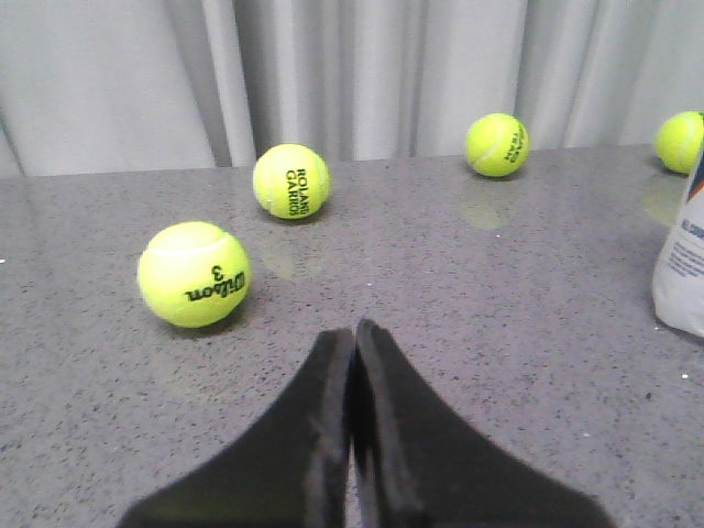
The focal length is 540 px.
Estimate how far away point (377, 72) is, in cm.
56.9
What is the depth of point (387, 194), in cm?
53.7
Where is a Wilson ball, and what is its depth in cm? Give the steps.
Pixel: (194, 275)
Endpoints: (154, 312), (232, 234)
Apparent size = √((232 - 154)² + (312 - 234)²) = 110 px
Actual size ≈ 6.6 cm
Distance = focal length × actual size / apparent size = 540 × 6.6 / 110 = 32.4 cm
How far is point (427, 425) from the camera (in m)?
0.074
